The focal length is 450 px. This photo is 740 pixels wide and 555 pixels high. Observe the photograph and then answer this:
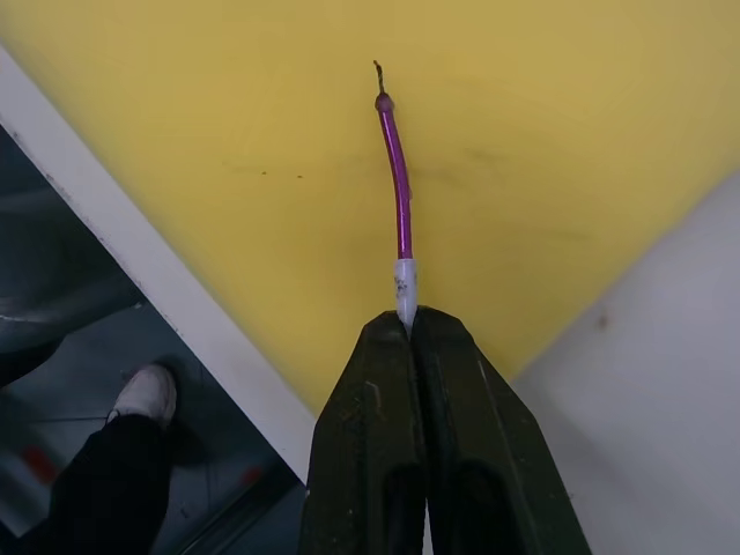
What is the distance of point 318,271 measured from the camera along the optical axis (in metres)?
0.111

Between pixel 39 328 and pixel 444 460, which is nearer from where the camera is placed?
pixel 444 460

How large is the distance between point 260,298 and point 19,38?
0.090 meters

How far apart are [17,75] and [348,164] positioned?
0.293 feet

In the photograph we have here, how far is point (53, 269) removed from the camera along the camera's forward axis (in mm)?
285

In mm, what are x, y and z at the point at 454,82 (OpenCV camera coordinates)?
(21, -47, 108)

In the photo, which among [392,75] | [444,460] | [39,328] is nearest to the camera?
[444,460]

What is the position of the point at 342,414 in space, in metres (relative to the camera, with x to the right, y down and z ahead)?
(-0.004, 0.020, 0.066)

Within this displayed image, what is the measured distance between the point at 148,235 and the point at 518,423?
9.9cm

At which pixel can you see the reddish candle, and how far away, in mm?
(399, 185), 101 mm

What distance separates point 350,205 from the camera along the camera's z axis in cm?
10.9

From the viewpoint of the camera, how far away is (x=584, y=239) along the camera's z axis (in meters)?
0.108

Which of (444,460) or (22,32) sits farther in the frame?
(22,32)

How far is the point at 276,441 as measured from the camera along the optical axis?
11.8 centimetres

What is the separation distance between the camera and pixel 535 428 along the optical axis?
0.214 feet

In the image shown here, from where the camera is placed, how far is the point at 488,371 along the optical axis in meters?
0.074

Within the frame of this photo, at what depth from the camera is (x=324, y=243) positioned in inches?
4.35

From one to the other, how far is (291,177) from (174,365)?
31.50 inches
